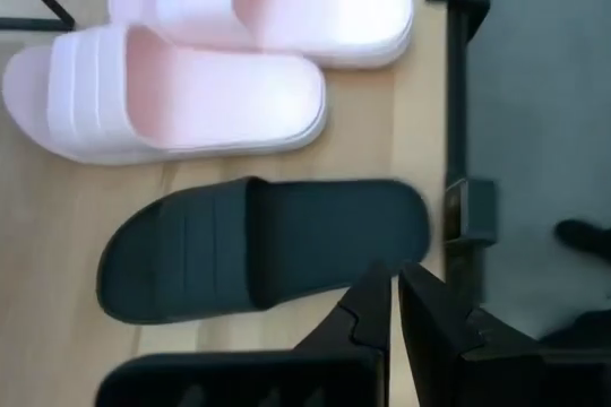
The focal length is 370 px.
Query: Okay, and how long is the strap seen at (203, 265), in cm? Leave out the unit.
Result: 8.6
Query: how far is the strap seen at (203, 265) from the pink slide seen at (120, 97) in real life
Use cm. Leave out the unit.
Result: 13.0
